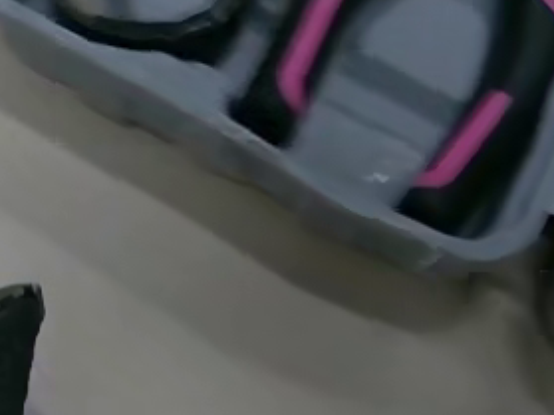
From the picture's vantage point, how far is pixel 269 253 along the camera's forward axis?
15.4 cm

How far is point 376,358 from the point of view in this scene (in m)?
0.147

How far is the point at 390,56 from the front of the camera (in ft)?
0.547

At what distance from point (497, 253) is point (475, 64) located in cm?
4.9

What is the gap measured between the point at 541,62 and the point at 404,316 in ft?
0.192

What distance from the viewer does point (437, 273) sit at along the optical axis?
0.143 metres

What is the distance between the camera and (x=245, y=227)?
0.155 m

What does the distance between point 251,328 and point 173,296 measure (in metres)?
0.016

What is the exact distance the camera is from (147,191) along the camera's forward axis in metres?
0.158

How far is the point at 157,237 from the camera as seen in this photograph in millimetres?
155

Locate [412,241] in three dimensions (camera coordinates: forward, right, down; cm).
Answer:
(13.6, 2.3, 0.6)

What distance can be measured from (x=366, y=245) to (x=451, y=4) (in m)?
0.062

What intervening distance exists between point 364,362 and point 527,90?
0.063m

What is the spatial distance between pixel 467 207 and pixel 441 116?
23 mm

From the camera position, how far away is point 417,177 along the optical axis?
0.148m

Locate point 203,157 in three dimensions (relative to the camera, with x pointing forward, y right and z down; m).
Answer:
(0.153, -0.015, -0.010)

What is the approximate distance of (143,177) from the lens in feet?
0.523

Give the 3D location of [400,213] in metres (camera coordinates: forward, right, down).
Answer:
(0.147, 0.023, 0.001)
